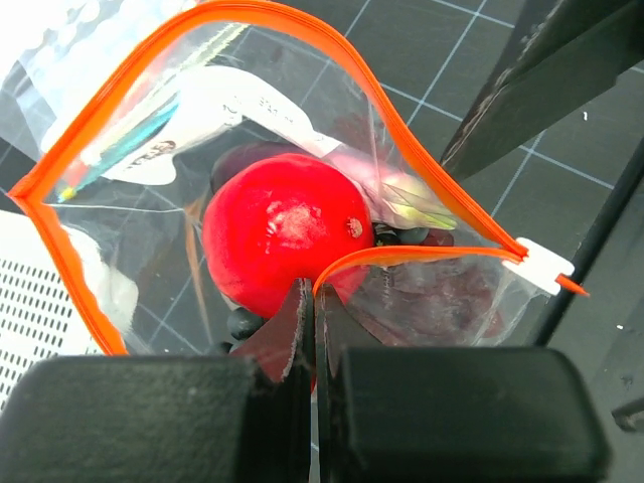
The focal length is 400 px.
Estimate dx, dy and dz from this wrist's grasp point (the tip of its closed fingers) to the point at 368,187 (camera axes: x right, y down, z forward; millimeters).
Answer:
(23, -43, 22)

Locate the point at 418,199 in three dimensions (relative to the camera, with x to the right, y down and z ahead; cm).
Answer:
(3.6, -1.7, 14.9)

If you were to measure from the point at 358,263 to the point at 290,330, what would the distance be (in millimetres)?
44

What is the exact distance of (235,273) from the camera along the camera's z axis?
0.513 feet

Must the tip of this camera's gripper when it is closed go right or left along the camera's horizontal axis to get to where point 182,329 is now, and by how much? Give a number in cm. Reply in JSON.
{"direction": "left", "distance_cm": 13.5}

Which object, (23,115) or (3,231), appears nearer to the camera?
(3,231)

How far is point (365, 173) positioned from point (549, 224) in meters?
0.230

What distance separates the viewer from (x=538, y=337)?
313mm

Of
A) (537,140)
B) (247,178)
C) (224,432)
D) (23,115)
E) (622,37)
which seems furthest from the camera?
(23,115)

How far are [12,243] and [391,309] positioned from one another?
487mm

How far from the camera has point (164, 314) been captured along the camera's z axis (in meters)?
0.396

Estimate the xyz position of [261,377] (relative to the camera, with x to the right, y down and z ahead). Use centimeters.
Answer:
(-0.6, 1.3, 3.9)

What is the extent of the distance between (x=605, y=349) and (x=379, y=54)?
1.078 feet

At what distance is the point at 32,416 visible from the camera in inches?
1.21

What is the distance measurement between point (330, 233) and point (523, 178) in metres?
0.257

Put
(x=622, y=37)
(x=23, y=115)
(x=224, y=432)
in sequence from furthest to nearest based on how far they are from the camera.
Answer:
1. (x=23, y=115)
2. (x=622, y=37)
3. (x=224, y=432)

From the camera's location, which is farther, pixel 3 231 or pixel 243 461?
pixel 3 231

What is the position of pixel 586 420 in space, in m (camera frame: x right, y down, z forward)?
(0.021, 0.014, 0.031)

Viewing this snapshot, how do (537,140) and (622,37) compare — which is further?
(537,140)

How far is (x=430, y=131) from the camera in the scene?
0.367 m

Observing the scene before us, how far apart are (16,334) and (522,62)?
0.530 m

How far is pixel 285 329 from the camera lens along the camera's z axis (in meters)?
0.095

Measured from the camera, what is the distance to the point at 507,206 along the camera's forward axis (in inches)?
13.27

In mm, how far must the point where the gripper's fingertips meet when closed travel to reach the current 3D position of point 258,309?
29

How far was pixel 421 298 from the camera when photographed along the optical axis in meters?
0.158

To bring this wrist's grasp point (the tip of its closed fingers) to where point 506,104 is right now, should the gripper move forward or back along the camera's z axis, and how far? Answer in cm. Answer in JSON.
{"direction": "back", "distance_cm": 2.7}

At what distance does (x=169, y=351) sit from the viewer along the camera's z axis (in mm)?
386
